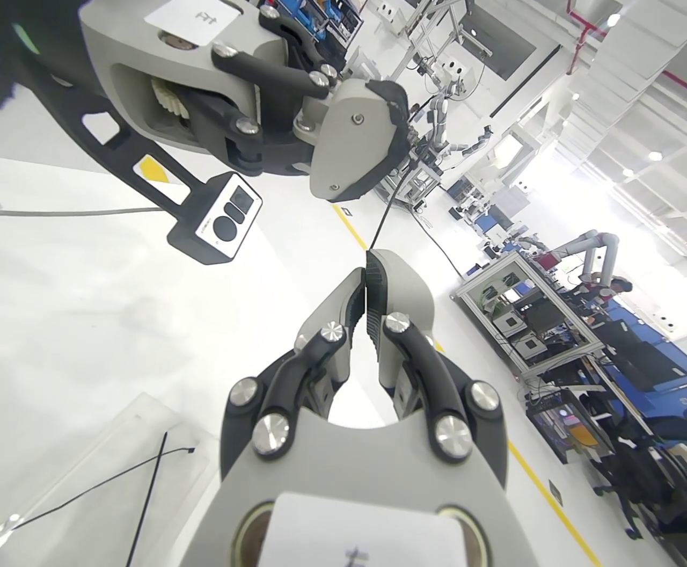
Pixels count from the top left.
What is the distance between the camera and the spot at pixel [161, 339]?

That's 0.9 feet.

Do you think the spot at pixel [481, 281] or the spot at pixel [506, 106] is closer to the camera?

The spot at pixel [481, 281] is in front.

Which one is more in the foreground, the spot at pixel [392, 256] or the spot at pixel [631, 45]?

The nearer one is the spot at pixel [392, 256].

Checking: how far is the spot at pixel [479, 60] from my camera right now?

It's roughly 15.1 feet from the lens.

how far between the spot at pixel [392, 256] and the spot at pixel [161, 339]

Estimated: 1.0 feet.

Tell me how far into the scene the spot at pixel [489, 298] sits, measured from the camera.

9.7 feet from the camera.

I'd like to know the distance between the spot at pixel [481, 281] and the spot at pixel [506, 106].

That's roughly 14.4 feet.

